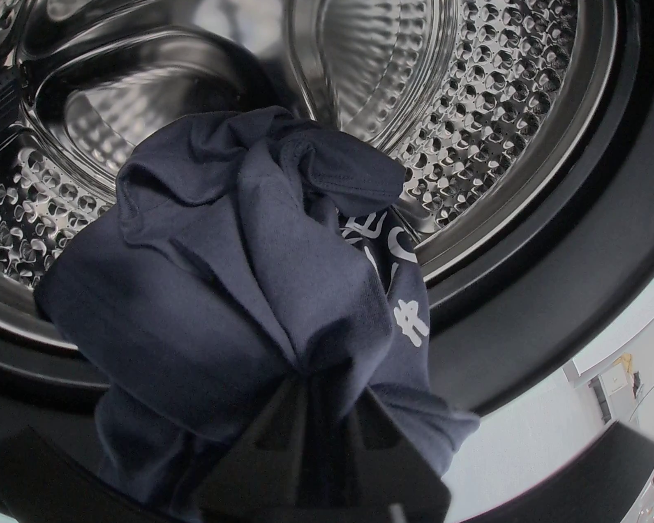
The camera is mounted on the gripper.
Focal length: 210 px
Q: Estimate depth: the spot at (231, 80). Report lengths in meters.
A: 0.154
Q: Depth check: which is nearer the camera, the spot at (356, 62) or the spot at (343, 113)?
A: spot at (356, 62)
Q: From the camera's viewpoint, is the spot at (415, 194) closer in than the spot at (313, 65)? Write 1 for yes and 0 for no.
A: 0
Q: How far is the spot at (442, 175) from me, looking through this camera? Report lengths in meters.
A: 0.234
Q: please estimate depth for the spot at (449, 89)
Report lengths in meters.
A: 0.206
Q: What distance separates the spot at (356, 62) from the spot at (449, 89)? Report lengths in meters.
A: 0.126
